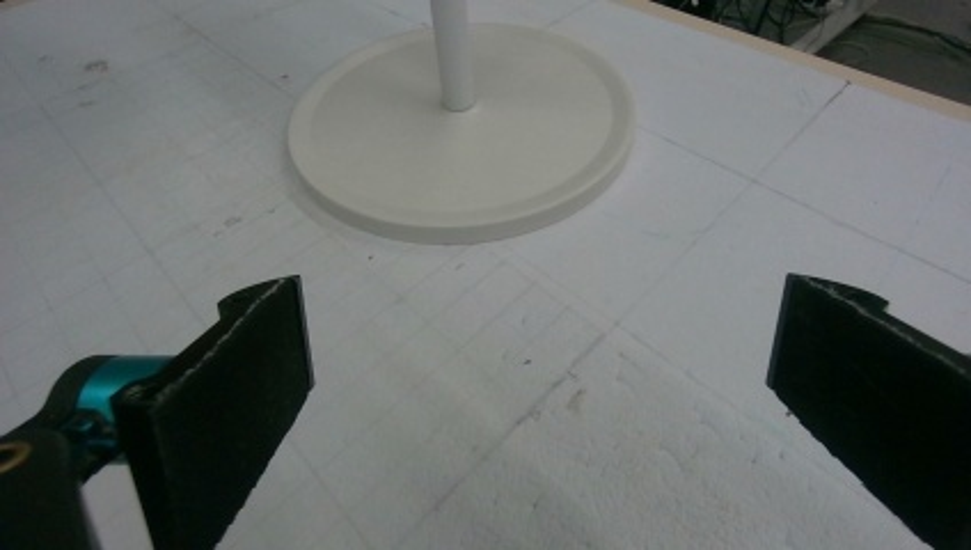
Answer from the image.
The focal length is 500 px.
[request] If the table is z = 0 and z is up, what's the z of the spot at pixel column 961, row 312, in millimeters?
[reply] 0 mm
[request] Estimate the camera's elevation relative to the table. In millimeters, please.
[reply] 179 mm
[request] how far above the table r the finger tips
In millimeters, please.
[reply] 86 mm
